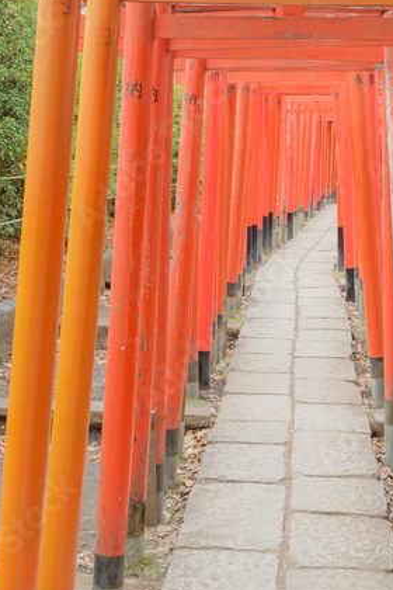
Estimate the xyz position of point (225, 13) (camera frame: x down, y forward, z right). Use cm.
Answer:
(-175, 501, 17)

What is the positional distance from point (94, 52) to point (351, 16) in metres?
1.78

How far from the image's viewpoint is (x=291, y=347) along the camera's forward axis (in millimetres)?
8903

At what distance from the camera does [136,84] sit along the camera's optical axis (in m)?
3.86

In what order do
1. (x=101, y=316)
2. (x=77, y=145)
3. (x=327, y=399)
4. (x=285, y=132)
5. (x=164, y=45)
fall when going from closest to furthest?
(x=77, y=145) < (x=164, y=45) < (x=327, y=399) < (x=101, y=316) < (x=285, y=132)

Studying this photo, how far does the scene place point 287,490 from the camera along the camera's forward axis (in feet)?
17.5

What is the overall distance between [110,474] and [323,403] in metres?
3.57

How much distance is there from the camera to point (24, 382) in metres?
2.75

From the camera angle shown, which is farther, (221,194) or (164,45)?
(221,194)

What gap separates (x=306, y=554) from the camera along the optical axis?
452 cm

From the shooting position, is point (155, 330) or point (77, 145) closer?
point (77, 145)

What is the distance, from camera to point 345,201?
37.3 ft

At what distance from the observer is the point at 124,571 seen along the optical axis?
397 cm

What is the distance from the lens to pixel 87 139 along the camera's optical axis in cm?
315

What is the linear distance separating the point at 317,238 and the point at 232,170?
11.2 m

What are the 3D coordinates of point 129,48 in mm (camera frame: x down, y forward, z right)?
(-1179, 3904, -324)

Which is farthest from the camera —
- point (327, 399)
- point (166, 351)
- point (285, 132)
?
point (285, 132)

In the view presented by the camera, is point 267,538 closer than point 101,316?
Yes

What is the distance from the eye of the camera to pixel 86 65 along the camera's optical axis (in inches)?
125

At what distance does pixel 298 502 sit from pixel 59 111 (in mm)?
3272

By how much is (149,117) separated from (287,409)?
140 inches

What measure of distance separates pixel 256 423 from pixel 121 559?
290 centimetres

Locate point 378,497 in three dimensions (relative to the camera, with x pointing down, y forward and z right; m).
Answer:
(1.20, 5.18, 1.10)
